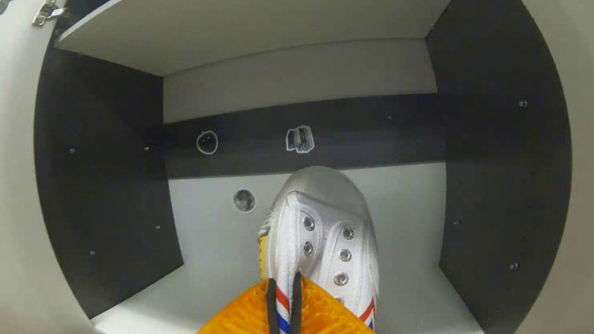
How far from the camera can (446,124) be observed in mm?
339

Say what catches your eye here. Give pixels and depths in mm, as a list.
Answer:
- held shoe [322,238]: 157 mm

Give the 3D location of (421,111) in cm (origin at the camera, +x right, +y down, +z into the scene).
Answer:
(19.5, -9.9, 35.9)

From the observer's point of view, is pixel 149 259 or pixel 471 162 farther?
pixel 149 259

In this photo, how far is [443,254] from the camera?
0.36 m

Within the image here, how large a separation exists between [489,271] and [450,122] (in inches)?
9.30

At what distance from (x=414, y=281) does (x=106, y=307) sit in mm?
482

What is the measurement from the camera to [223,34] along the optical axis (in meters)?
0.31

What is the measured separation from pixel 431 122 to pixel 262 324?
38.3 cm

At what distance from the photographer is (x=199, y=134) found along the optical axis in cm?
42.8

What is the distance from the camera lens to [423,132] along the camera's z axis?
36.1cm

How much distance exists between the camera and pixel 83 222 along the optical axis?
249mm

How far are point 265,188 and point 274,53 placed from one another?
0.26 meters

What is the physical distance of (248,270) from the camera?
429 mm

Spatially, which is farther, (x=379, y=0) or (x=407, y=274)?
(x=407, y=274)

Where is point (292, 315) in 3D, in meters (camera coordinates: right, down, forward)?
(-0.001, 0.075, 0.097)

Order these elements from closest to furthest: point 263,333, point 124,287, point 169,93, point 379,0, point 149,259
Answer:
point 263,333, point 379,0, point 124,287, point 149,259, point 169,93

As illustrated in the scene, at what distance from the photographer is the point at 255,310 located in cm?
10.0
